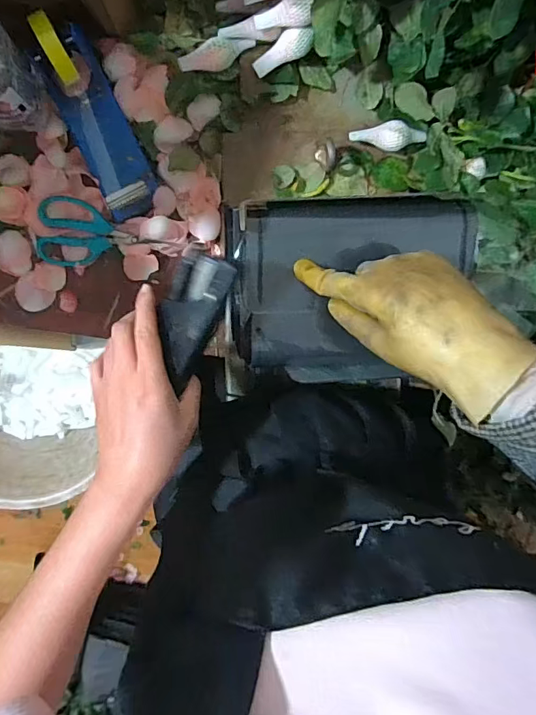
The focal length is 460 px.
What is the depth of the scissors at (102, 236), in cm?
54.8
